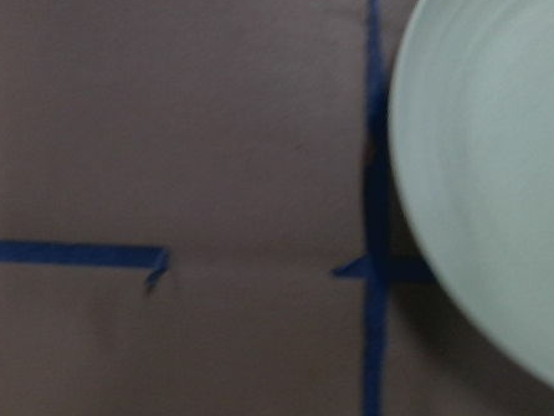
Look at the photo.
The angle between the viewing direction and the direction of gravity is 6°.
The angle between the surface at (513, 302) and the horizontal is 31°.
